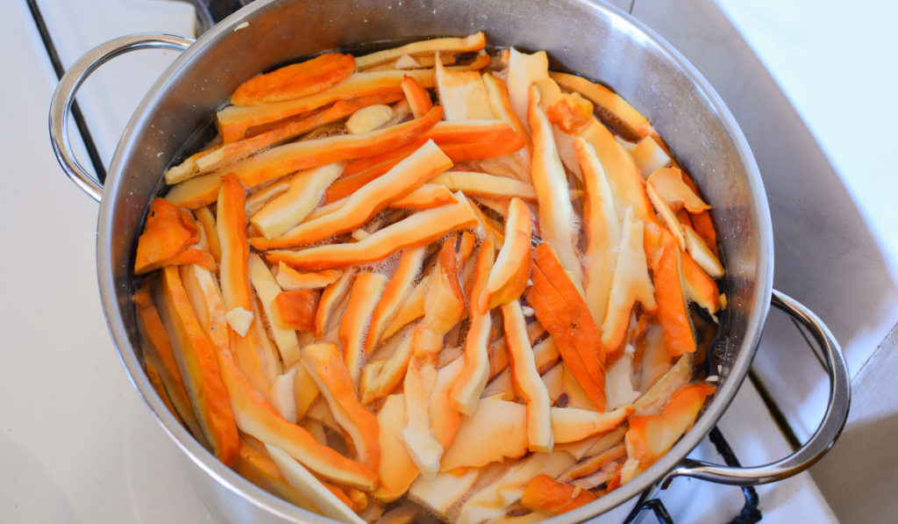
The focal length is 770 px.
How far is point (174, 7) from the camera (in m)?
0.431
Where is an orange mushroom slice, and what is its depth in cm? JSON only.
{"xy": [261, 410], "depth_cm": 27.6}
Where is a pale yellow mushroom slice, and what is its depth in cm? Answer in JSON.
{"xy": [308, 104], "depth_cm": 35.0}
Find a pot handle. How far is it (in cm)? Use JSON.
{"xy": [819, 435], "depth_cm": 26.6}
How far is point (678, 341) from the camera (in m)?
0.308
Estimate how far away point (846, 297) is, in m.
0.325
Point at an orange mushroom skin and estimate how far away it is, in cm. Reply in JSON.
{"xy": [295, 80], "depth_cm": 35.5}
